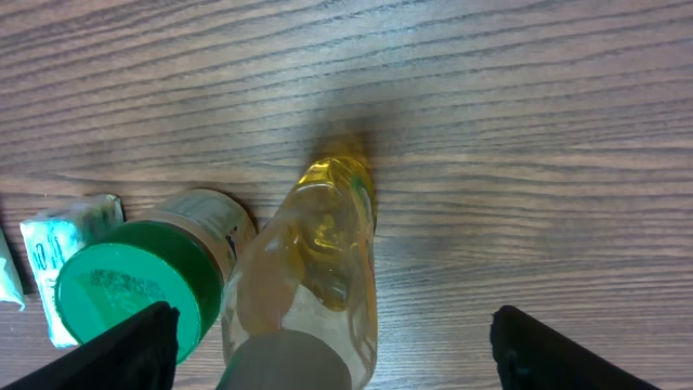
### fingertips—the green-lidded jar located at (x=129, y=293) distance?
Close to 11 cm.

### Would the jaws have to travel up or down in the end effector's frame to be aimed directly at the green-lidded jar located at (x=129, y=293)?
For pointing at the green-lidded jar located at (x=129, y=293), the required vertical shift in the tool frame is down.

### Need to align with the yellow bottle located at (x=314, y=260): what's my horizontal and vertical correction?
Move 1 cm to the left and 1 cm up.

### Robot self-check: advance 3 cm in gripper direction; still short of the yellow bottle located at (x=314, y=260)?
no

